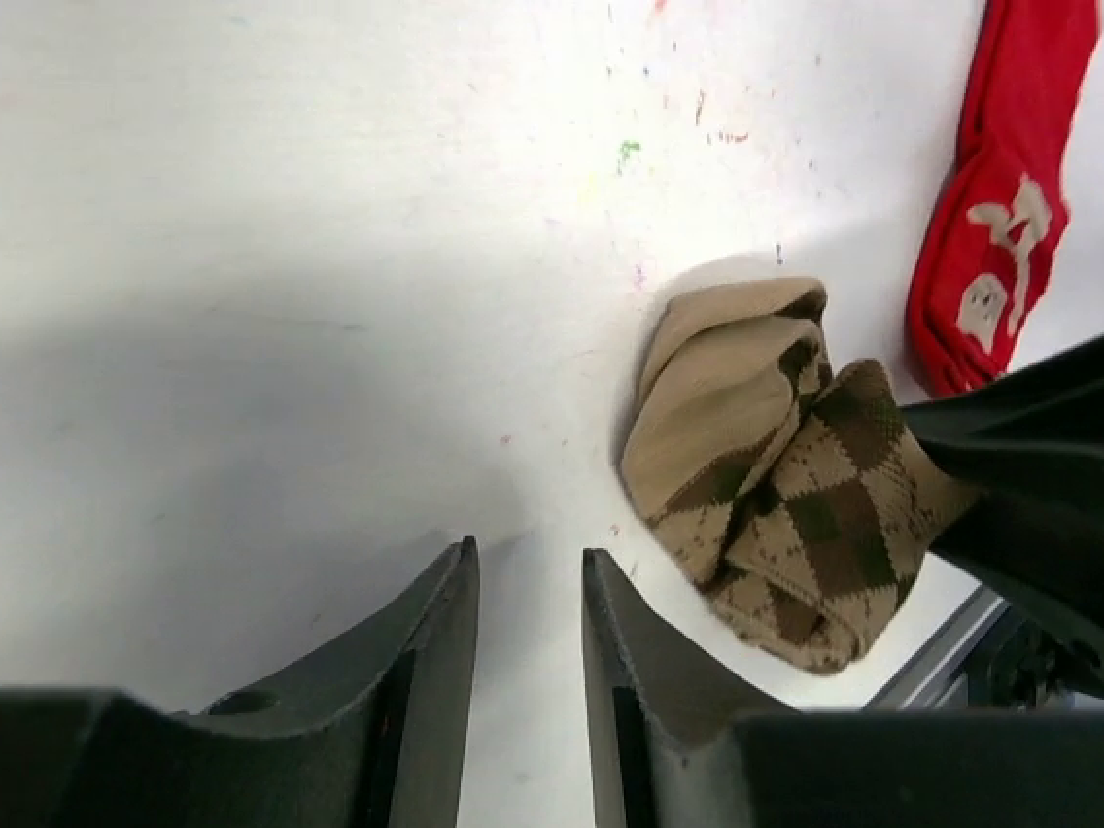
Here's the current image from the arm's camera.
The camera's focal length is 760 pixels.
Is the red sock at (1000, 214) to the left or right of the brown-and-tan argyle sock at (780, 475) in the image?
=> Right
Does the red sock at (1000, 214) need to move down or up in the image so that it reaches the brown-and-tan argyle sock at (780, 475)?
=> Down
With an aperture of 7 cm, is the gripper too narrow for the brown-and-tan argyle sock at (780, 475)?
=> Yes
